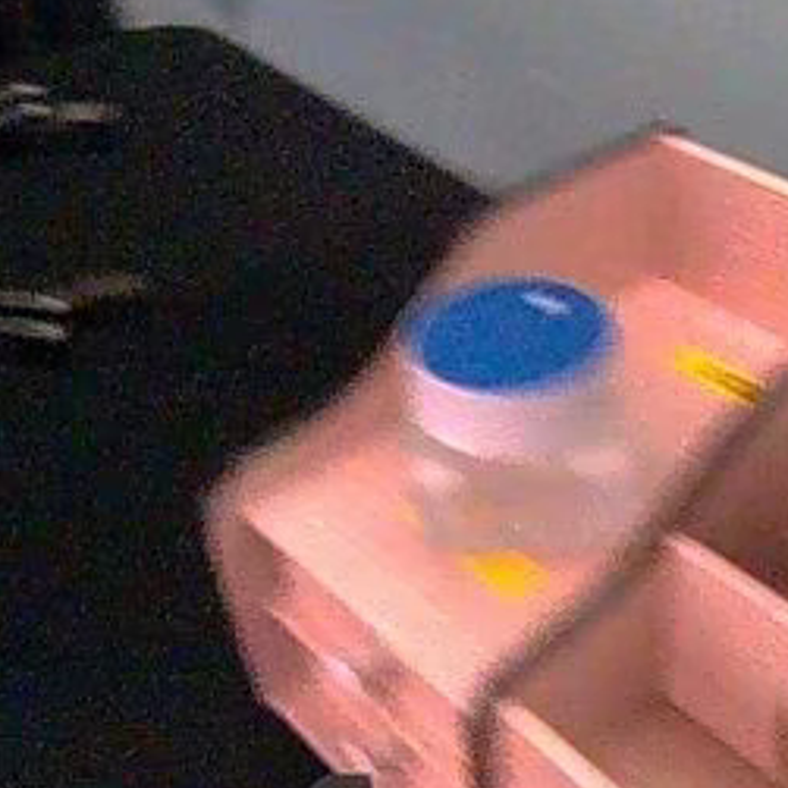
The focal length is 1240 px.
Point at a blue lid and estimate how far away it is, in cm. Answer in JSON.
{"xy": [500, 334], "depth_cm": 31.1}
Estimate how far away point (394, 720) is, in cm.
33.9
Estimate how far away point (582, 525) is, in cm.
33.5
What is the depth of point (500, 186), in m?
0.667
